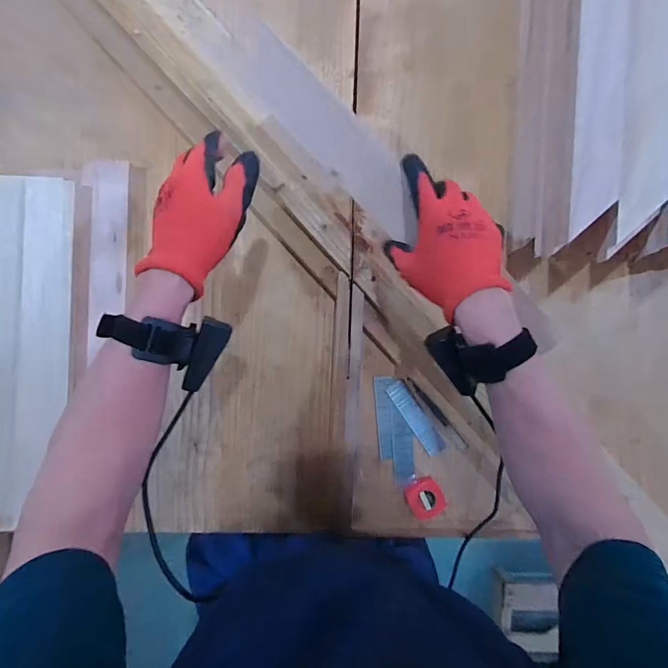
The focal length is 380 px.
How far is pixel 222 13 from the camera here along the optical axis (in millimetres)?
536

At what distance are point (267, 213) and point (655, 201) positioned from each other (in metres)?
0.46

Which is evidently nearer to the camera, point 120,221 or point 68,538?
point 68,538

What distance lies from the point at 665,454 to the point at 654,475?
3.6 centimetres

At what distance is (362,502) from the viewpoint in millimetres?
517

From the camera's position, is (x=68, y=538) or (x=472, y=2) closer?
(x=68, y=538)

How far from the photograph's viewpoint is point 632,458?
54.3cm

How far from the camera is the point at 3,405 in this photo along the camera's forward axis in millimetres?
497

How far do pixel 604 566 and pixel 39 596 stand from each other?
15.45 inches

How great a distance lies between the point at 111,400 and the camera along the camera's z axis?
30.0cm

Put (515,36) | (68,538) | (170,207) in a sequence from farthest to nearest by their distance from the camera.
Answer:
(515,36)
(170,207)
(68,538)

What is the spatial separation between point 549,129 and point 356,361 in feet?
1.19

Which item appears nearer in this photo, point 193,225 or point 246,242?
point 193,225

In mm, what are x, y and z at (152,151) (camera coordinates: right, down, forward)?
(-248, -250, 522)

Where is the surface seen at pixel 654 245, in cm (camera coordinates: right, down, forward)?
(37.1, -10.2, 44.3)

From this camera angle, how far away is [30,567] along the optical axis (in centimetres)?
25.5

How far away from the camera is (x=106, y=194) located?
51.0 cm

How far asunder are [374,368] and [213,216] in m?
0.30

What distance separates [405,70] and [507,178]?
0.21 m

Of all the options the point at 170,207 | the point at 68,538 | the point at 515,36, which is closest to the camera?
the point at 68,538

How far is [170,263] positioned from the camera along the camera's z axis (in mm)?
331

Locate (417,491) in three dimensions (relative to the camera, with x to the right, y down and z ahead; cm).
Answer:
(11.5, 21.8, 52.8)

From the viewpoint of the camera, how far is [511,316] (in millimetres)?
350
